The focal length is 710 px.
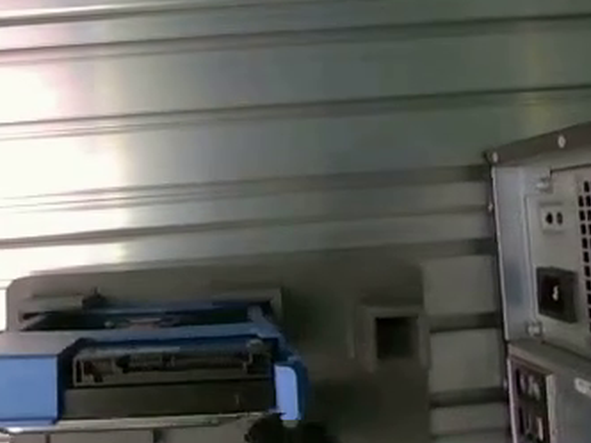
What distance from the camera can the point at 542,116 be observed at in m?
0.393

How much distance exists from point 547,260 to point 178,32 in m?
0.222

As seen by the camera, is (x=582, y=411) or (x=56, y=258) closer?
(x=582, y=411)

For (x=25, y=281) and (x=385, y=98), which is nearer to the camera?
(x=25, y=281)

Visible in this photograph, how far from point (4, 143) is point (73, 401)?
196mm

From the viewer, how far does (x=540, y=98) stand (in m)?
0.392

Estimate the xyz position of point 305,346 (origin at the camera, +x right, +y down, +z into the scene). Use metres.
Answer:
(0.004, 0.065, 0.372)

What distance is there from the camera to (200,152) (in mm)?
372

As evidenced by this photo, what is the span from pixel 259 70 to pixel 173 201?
0.084m

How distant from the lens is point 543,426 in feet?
1.139

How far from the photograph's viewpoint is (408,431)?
0.378 meters

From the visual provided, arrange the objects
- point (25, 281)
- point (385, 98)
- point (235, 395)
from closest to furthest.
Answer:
1. point (235, 395)
2. point (25, 281)
3. point (385, 98)

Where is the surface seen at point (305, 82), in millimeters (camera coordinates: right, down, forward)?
(5, -75, 379)

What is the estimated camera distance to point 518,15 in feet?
1.284

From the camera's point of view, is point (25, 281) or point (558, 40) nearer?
point (25, 281)

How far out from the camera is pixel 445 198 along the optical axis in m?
0.387

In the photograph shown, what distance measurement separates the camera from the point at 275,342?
238 mm

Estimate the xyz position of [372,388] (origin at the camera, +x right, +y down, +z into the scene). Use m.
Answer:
(0.040, 0.087, 0.376)

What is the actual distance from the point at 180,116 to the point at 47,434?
176mm

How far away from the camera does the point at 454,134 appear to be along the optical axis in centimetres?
38.7

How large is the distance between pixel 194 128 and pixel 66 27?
3.47 inches

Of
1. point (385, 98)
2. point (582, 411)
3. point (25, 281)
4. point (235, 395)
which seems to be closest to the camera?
point (235, 395)

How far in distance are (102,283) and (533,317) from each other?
222 millimetres
